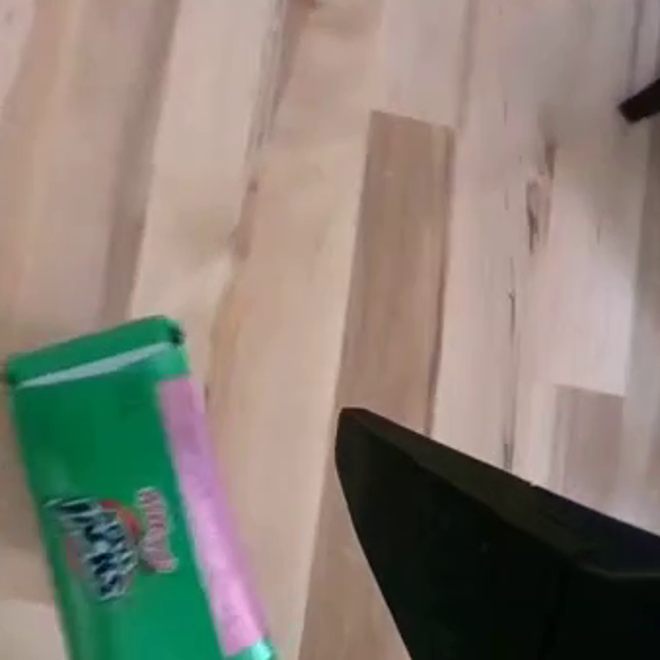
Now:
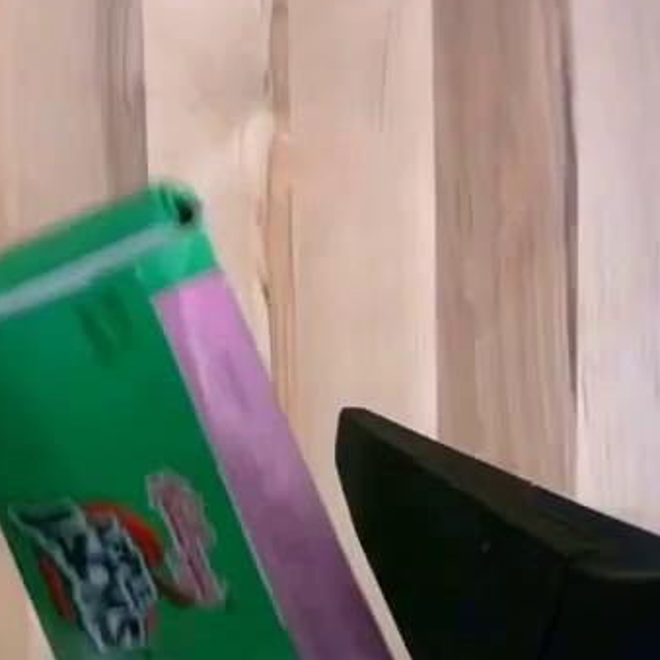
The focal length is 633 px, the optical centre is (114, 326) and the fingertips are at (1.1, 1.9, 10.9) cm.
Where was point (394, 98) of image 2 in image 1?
[323, 268]
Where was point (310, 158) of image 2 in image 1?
[256, 298]
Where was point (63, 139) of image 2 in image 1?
[75, 243]
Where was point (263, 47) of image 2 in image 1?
[237, 212]
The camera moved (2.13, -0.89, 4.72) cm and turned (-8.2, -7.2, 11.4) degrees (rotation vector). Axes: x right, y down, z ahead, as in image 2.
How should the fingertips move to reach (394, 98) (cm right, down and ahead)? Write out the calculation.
Same point in image 1: (323, 268)
Lens distortion: small, but the point shifts too little to triangulate reliably
Depth ≈ 19.2 cm
Right of the camera = (x - centre x) × depth / focal length = (394 - 114) × 19.2 / 633 = 8.5 cm
Down from the camera = (y - centre y) × depth / focal length = (98 - 326) × 19.2 / 633 = -6.9 cm
Offset = (right, down, depth) - fingertips = (8.5, -6.9, 19.2) - (1.1, 1.9, 10.9) = (7.4, -8.8, 8.3) cm
Is that point where the fingertips would close? no
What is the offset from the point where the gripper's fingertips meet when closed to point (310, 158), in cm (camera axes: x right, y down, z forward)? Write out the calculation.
Same point in image 1: (256, 298)
Lens distortion: small
Corrected for the turn = (256, 298) rotated by (8.2, 7.2, -11.4) degrees = (328, 166)
Disparity in x = 328 - 310 = 18 px
Pixels from centre = 328 - 114 = 214 px
Depth = (focal length × move right - pixels from centre × move ahead) / disparity = (633 × 2.13 - 214 × 4.72) / 18 = (1348.29 - 1010.08) / 18 = 338.21 / 18 = 18.8 cm
Right of the camera = (x - centre x) × depth / focal length = (310 - 114) × 18.8 / 633 = 5.8 cm
Down from the camera = (y - centre y) × depth / focal length = (158 - 326) × 18.8 / 633 = -5.0 cm
Offset = (right, down, depth) - fingertips = (5.8, -5.0, 18.8) - (1.1, 1.9, 10.9) = (4.7, -6.9, 7.9) cm
Is that point where the fingertips would close? no
